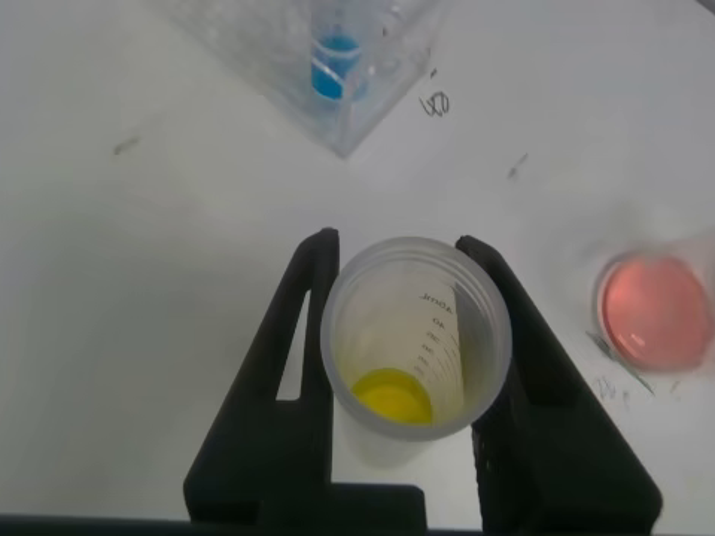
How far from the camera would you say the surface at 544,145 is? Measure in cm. Approximately 30.2 cm.
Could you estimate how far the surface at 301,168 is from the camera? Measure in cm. That's 28.3 cm.
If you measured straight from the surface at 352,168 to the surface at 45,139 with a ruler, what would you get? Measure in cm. ~17.5 cm
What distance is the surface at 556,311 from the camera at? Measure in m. 0.280 m, roughly.
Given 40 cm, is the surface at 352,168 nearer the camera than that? yes
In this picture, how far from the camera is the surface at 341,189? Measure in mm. I'd say 283 mm.
